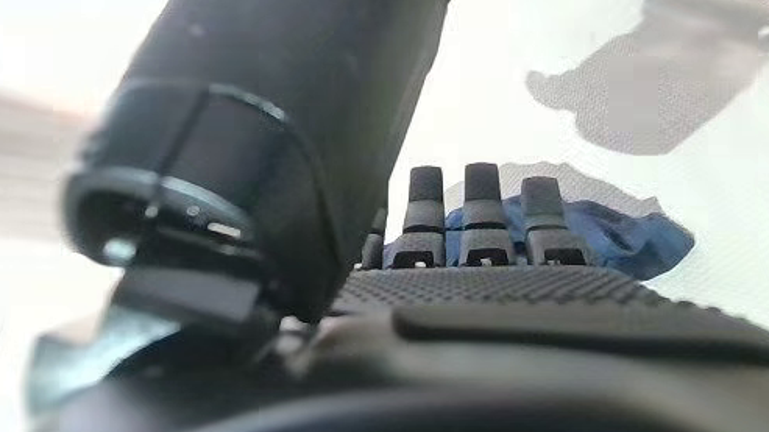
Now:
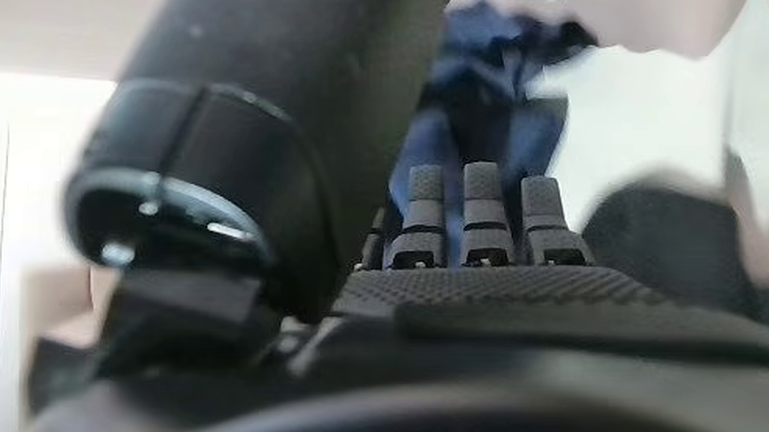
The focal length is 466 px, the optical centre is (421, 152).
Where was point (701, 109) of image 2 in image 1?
out of view
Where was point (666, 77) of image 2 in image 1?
out of view
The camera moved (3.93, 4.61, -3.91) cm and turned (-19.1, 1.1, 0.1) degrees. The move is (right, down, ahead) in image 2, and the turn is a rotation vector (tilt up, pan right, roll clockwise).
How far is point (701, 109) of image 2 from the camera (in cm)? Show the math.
Match in image 1: out of view, so can't triangulate
Depth by eye ≈ 28.0 cm
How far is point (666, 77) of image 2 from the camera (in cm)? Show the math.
Match in image 1: out of view, so can't triangulate
Depth by eye ≈ 29.5 cm
